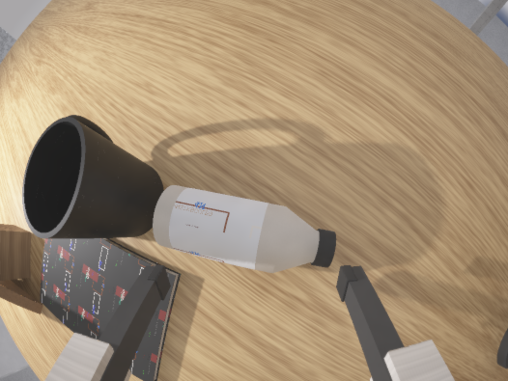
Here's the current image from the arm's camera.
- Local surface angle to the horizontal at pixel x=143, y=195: 89°
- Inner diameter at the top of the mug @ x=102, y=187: 79 millimetres
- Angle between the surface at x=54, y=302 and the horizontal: 0°
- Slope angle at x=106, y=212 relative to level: 89°
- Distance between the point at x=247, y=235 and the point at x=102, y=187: 104 millimetres
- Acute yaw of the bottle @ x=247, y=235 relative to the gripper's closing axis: 12°
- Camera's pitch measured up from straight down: 12°
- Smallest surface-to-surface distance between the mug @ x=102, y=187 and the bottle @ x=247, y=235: 22 millimetres
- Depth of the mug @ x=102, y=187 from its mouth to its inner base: 111 millimetres
